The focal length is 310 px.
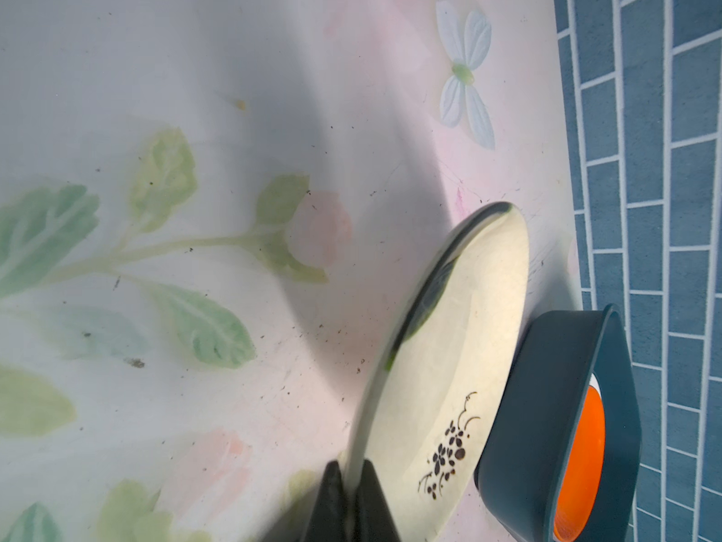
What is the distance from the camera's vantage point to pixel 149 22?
12.8 cm

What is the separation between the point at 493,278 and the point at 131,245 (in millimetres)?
165

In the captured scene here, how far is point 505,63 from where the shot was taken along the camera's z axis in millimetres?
322

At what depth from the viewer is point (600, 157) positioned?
1.445ft

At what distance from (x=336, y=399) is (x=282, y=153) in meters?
0.137

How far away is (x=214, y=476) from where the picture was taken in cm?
13.7

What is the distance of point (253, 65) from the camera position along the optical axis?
156 millimetres

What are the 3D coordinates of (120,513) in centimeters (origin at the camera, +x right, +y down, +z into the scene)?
(-9.9, 9.3, 11.3)

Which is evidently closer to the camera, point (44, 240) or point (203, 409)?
point (44, 240)

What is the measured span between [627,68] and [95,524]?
0.592 meters

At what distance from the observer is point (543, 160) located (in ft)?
1.269

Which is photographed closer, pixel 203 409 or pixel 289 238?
pixel 203 409

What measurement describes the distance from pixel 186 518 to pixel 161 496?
0.056 feet

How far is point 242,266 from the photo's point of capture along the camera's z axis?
150mm

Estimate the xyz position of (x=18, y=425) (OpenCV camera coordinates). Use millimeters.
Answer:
(-120, 50, 97)

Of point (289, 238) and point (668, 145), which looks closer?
point (289, 238)

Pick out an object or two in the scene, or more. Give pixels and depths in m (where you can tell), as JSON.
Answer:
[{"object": "teal plastic bin", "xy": [550, 400], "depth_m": 0.281}, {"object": "cream plate", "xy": [451, 352]}]

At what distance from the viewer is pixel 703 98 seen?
0.365 m
